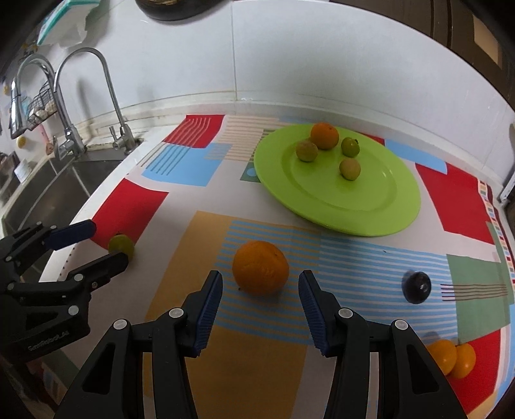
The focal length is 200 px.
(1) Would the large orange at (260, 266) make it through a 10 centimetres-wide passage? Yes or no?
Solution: yes
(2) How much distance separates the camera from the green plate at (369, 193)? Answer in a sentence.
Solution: The camera is 20.7 centimetres from the green plate at (369, 193).
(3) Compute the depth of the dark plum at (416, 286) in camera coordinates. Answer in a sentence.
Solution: It's 12.0 centimetres away.
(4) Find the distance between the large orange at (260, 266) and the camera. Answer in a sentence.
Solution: It's about 12.4 centimetres away.
